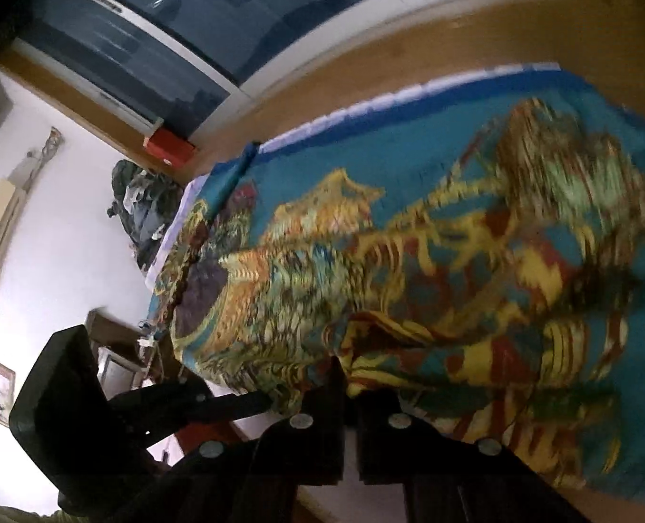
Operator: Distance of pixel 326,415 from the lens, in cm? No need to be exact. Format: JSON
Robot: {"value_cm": 9}
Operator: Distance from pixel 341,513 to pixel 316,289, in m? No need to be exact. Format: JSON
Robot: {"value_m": 0.18}
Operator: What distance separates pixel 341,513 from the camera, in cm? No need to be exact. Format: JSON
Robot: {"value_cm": 15}
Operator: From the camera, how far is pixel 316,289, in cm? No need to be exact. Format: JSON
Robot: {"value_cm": 25}
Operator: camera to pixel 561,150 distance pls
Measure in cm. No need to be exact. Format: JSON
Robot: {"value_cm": 14}
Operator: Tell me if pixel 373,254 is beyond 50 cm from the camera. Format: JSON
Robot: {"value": false}
